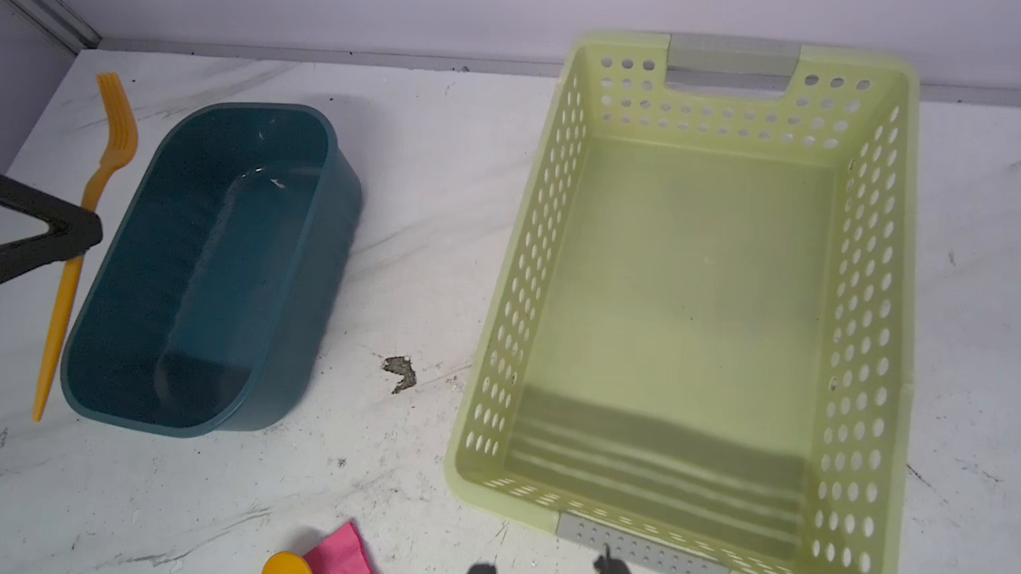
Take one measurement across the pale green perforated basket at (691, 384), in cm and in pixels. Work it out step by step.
Actual size ≈ 29.5 cm
Edges: (658, 569), (812, 46)
Size in pixels = √((812 - 658)² + (569 - 46)²) = 545 px
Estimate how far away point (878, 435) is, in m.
0.222
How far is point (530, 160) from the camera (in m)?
0.386
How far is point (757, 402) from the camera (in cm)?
29.7
